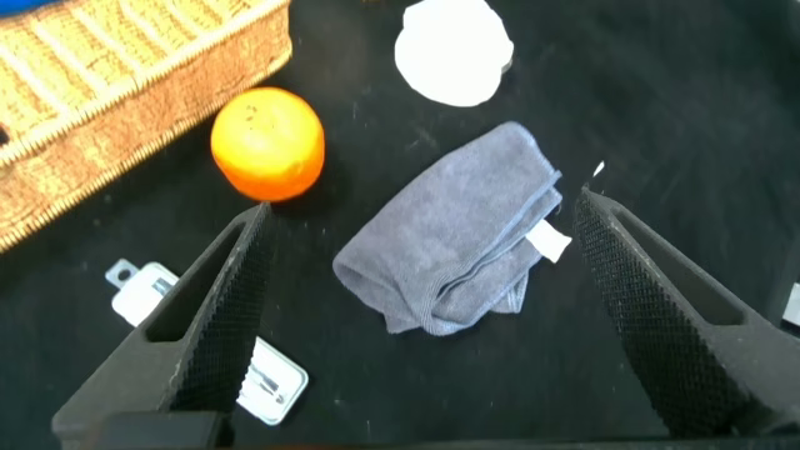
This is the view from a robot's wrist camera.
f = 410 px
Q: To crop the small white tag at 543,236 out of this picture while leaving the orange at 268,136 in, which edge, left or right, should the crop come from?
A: Right.
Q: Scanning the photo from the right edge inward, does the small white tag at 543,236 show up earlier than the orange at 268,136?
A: Yes.
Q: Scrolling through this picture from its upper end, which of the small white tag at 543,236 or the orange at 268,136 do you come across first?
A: The orange.
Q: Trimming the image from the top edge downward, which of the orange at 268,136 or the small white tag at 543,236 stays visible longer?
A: The small white tag.
